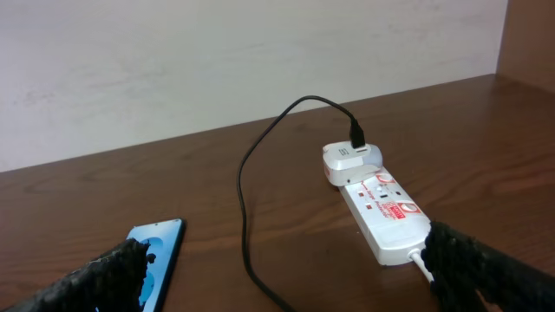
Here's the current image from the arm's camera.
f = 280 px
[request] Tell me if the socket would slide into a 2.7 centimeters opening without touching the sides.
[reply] no
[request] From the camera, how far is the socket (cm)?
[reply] about 30.7 centimeters
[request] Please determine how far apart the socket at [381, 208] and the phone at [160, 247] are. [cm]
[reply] about 25.7 centimeters
